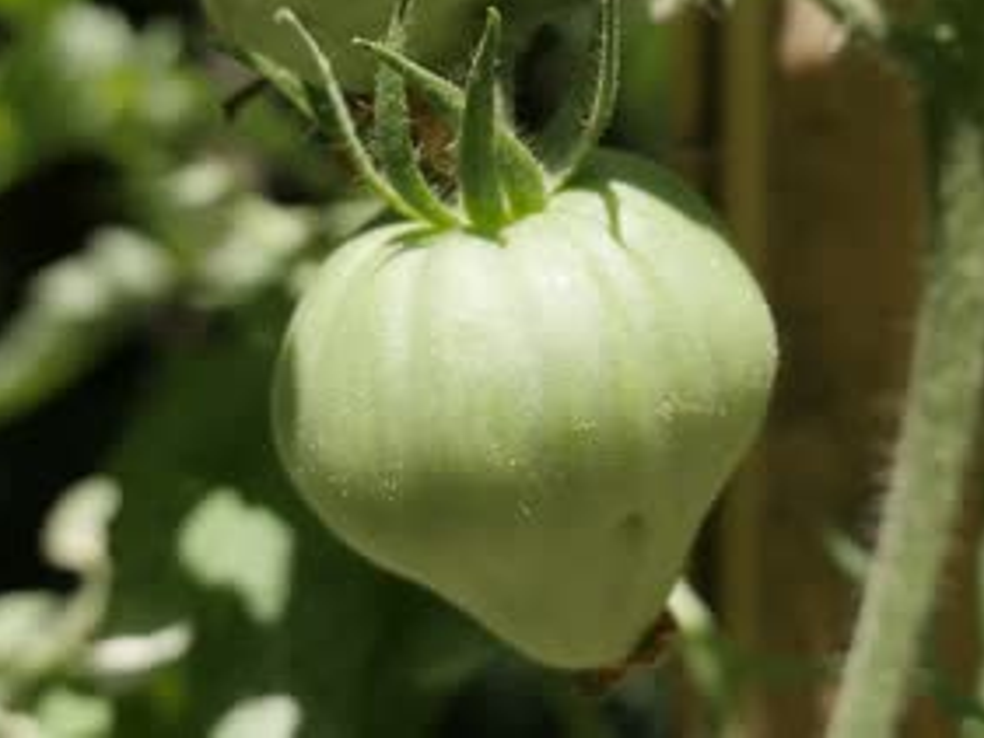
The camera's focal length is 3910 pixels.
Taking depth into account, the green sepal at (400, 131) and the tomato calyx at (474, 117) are 0.4 in apart.
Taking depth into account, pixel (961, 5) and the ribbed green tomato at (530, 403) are 3.9 in apart.
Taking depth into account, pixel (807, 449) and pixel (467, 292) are 7.1 in apart.
